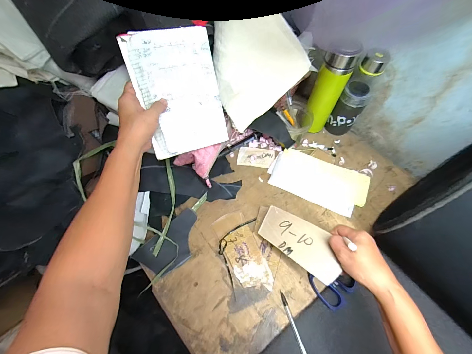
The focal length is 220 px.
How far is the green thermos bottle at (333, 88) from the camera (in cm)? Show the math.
Endpoints: (350, 39), (308, 132)
Real size ≈ 23.5 cm
Apparent size = √((350 - 308)² + (132 - 39)²) = 102 px
Depth = focal length · real size / apparent size = 220 · 23.5 / 102 = 50.7 cm
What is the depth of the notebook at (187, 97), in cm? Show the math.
Endpoints: (160, 29), (195, 150)
Real size ≈ 22.1 cm
Apparent size = √((195 - 160)² + (150 - 29)²) = 126 px
Depth = focal length · real size / apparent size = 220 · 22.1 / 126 = 38.6 cm
